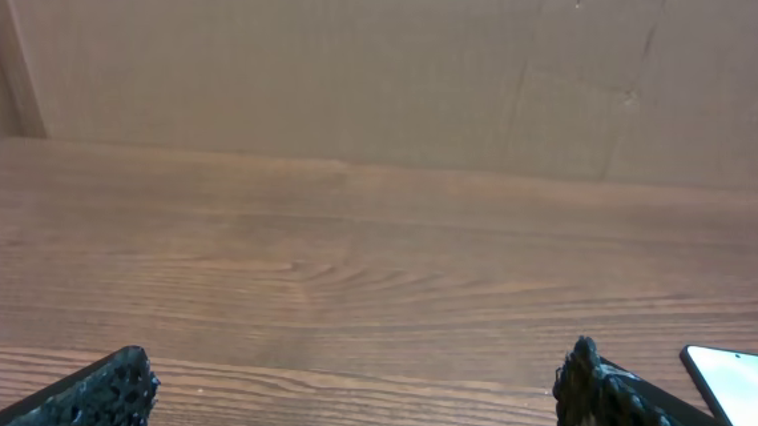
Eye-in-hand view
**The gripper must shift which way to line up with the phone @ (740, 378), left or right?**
The phone @ (740, 378)? right.

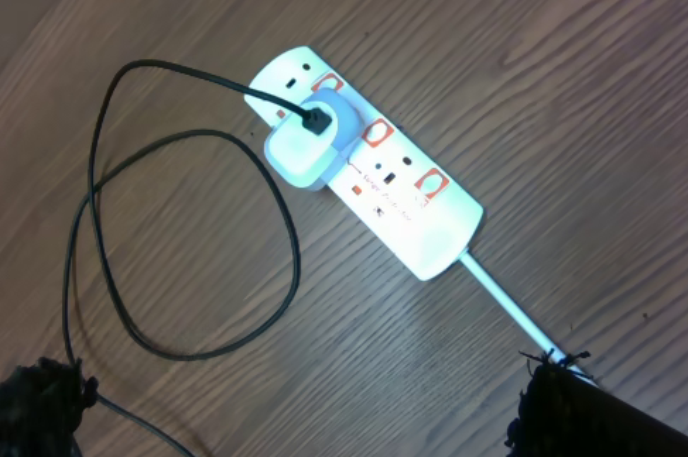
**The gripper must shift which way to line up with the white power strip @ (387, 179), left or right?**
The white power strip @ (387, 179)? right.

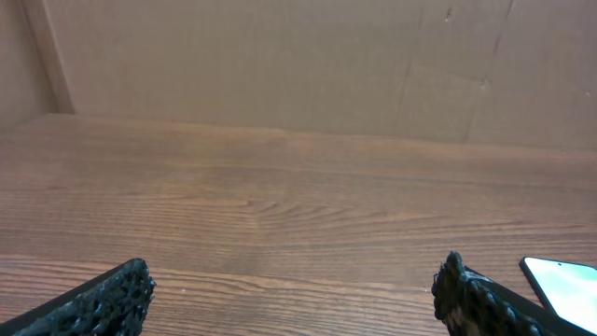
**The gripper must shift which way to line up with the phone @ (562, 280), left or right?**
The phone @ (562, 280)? right.

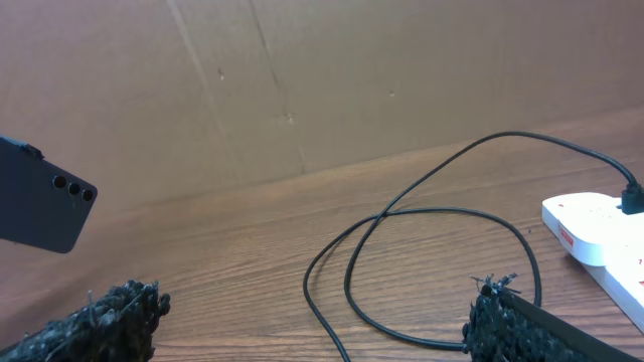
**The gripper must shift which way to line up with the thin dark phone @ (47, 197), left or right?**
The thin dark phone @ (47, 197)? left.

